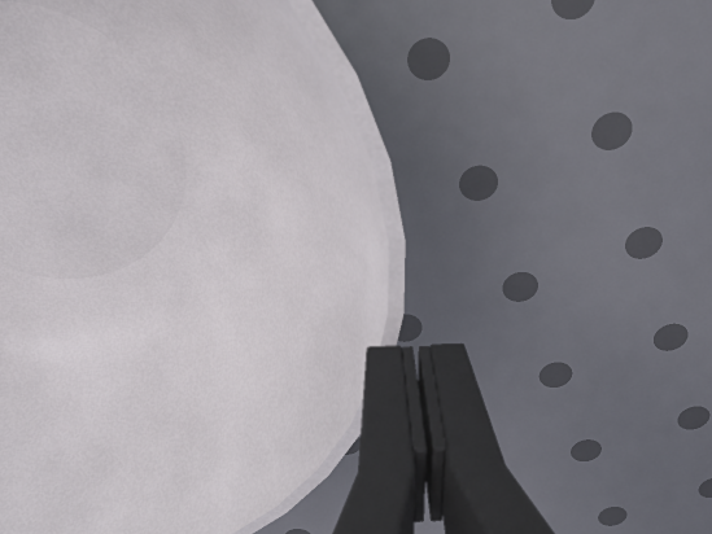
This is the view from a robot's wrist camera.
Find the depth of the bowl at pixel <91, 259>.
0.202 m

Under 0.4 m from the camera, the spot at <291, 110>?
yes

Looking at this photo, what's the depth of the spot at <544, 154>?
0.191 m

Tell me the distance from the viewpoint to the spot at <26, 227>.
0.197 m

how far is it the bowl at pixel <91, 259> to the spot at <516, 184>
0.116 m

